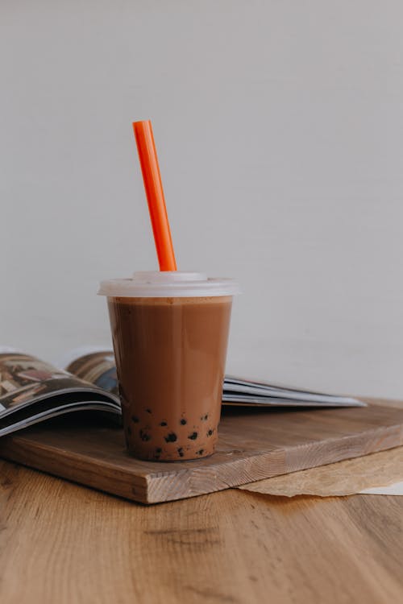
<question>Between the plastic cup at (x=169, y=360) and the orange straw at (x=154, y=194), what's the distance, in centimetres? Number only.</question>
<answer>12.0</answer>
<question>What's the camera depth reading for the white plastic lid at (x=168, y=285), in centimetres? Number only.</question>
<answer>69.2</answer>
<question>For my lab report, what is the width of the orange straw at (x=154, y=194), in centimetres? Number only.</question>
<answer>1.0</answer>
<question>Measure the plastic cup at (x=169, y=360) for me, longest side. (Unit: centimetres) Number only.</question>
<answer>12.7</answer>
